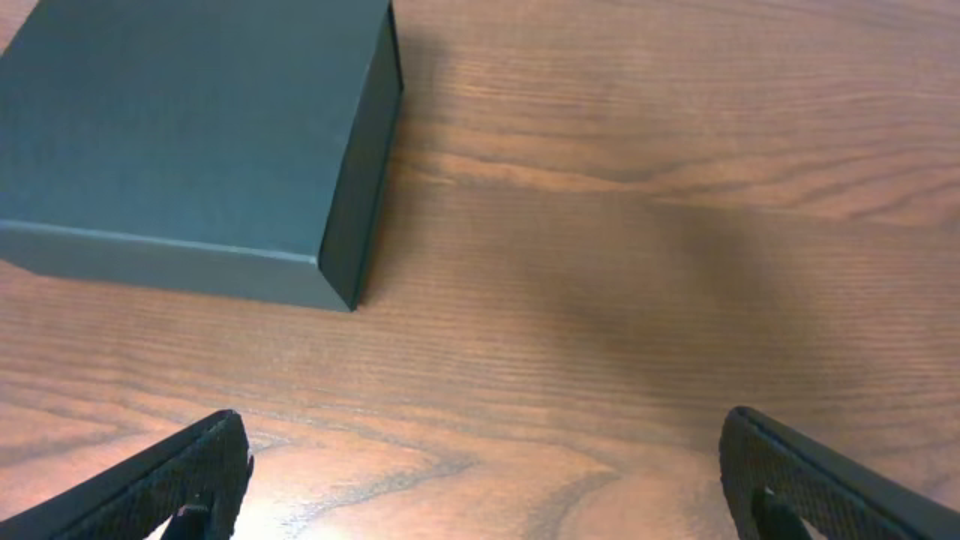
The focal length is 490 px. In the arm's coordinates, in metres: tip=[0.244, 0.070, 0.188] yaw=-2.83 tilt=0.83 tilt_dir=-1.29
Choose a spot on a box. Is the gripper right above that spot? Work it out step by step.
Box: pixel (198, 111)
Going straight down, the gripper lands at: (466, 465)
Offset right in the image ≈ -0.141 m
Offset up in the image ≈ 0.165 m
Image right, in the arm's axes = (cos(yaw), sin(yaw)) = (cos(-2.83), sin(-2.83)) = (-0.952, -0.307)
Image up, in the arm's axes = (-sin(yaw), cos(yaw)) = (0.307, -0.952)
Move = offset right * image right + offset up * image up = -0.141 * (-0.952, -0.307) + 0.165 * (0.307, -0.952) = (0.185, -0.114) m
New position = tip + move = (0.244, 0.070) + (0.185, -0.114) = (0.429, -0.044) m
Distance to move = sqrt(0.185^2 + (-0.114)^2) = 0.217 m
Lined up (within 0.02 m)? 0.217 >= 0.02, so no
